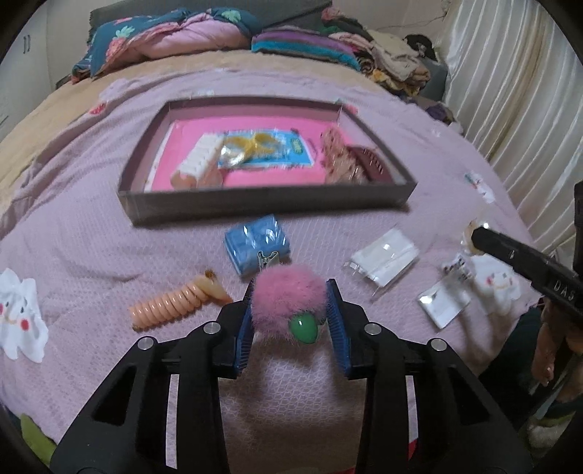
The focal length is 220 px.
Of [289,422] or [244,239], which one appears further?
[244,239]

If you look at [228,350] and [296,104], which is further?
[296,104]

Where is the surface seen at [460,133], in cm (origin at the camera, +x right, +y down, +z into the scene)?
(122.5, -71.8, 116.0)

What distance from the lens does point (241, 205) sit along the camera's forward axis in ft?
0.602

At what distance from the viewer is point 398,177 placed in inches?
9.94

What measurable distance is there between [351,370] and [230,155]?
0.236m

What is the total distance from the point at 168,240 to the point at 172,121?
0.776 ft

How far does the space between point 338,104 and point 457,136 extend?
1.614 ft

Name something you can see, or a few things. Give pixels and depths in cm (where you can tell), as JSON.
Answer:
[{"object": "coil hair tie", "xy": [175, 303]}, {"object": "bed", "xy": [91, 233]}, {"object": "tray", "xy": [270, 204], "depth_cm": 19.2}, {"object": "blue box", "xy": [257, 248], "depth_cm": 15.8}]

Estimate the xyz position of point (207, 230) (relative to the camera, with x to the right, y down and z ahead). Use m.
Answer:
(-0.071, -0.002, 0.181)

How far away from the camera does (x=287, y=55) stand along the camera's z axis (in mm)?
894

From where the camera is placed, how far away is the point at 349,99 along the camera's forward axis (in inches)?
19.17

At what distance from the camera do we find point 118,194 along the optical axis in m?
0.141

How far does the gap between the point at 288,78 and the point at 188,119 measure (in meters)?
0.371

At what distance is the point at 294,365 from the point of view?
0.128 m

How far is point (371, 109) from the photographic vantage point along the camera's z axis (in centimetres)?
47.1

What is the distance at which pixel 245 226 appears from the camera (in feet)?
0.543

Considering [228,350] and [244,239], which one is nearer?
[228,350]
